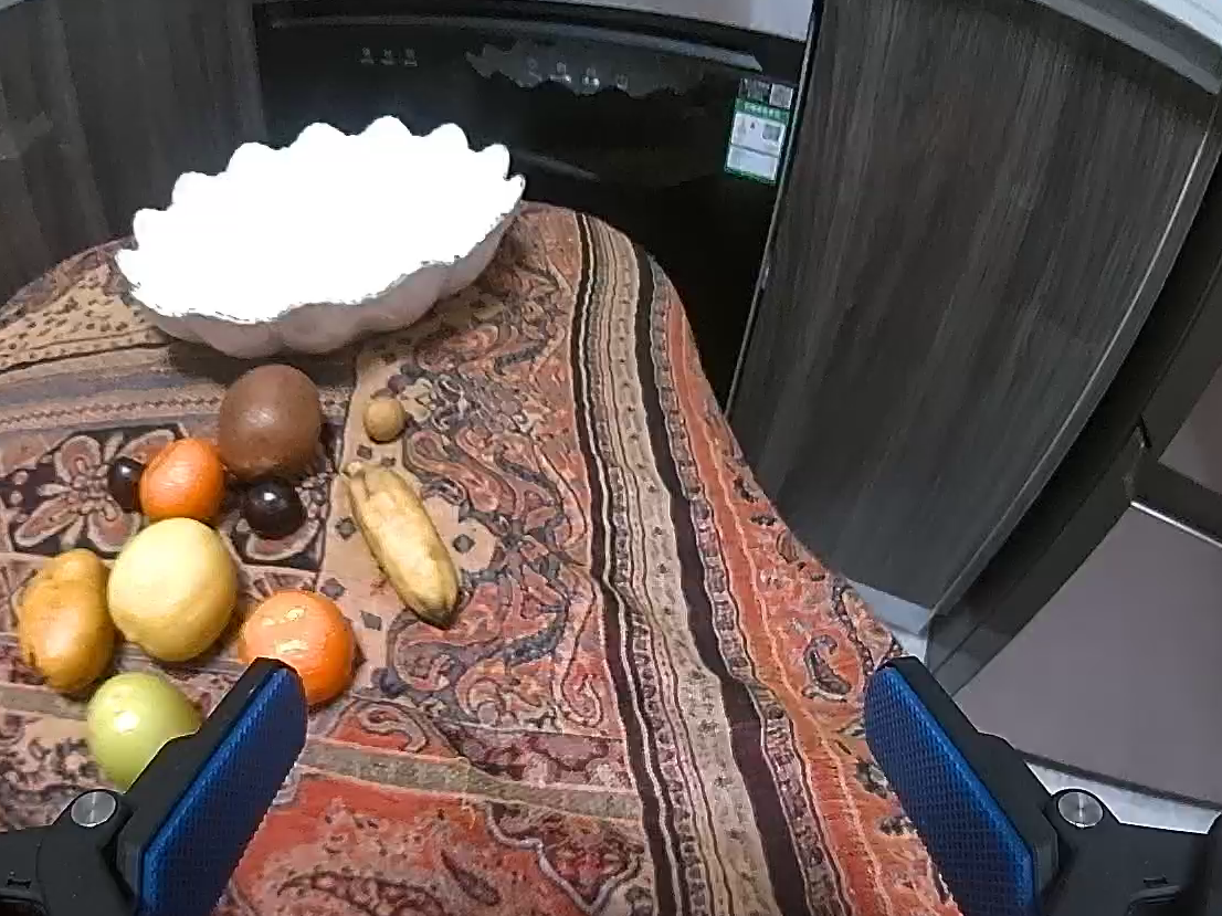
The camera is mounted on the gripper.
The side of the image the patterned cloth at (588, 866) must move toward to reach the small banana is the left.
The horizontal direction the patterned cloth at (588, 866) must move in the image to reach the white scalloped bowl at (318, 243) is left.
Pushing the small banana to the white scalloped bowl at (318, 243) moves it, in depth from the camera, farther
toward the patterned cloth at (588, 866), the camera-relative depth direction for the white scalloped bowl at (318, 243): closer
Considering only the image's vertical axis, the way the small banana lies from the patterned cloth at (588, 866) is up.
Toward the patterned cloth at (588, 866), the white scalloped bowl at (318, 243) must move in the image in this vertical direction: down.
